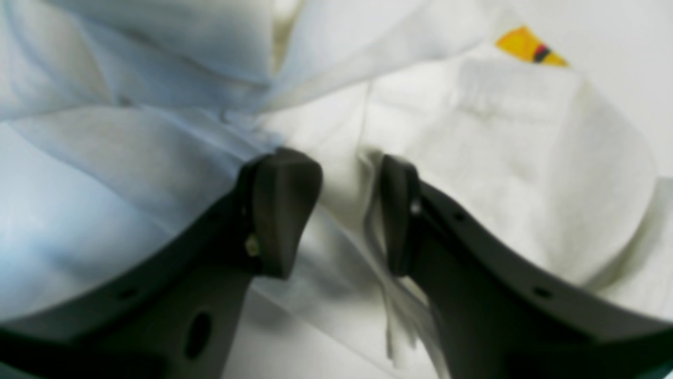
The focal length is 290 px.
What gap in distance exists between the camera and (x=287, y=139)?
12.1 cm

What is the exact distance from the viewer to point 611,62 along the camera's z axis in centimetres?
14.4

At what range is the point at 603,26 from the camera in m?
0.14

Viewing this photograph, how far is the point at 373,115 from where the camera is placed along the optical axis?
4.87 inches

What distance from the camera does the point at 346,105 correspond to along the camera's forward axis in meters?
0.12

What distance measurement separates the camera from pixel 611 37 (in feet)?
0.47

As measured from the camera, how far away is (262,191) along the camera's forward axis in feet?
0.27

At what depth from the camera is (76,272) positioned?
12.8 centimetres
